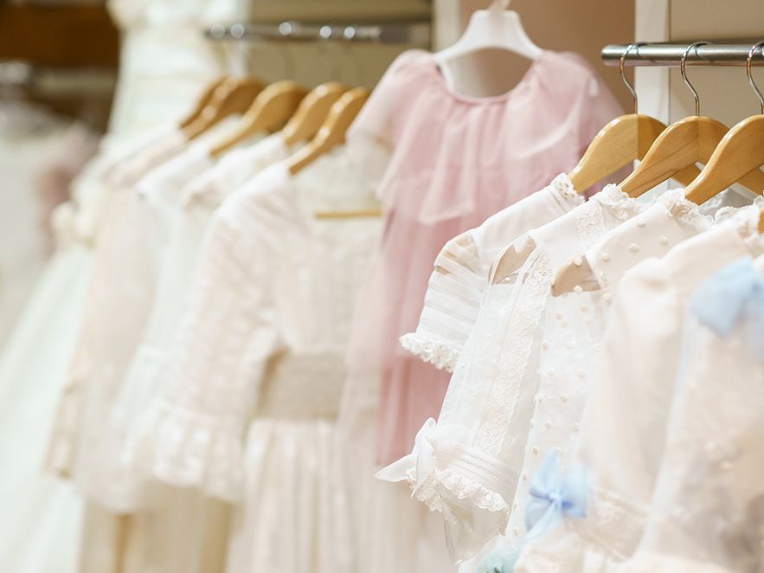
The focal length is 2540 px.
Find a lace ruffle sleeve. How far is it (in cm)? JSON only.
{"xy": [715, 534], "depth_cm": 188.9}
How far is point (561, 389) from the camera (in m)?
2.123
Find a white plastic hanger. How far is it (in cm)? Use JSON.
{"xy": [494, 20], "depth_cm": 263.6}
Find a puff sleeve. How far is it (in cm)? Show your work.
Pixel: (214, 369)
Endpoints: (184, 486), (247, 228)
Apparent span = √((247 - 184)² + (486 - 228)²) = 266 px
Physical span ≈ 28.6 cm
Depth = focal length × physical span / apparent span = 2540 × 28.6 / 266 = 273.1 cm
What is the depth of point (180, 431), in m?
2.726
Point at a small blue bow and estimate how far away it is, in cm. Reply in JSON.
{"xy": [757, 312], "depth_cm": 188.8}
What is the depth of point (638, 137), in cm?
230.7
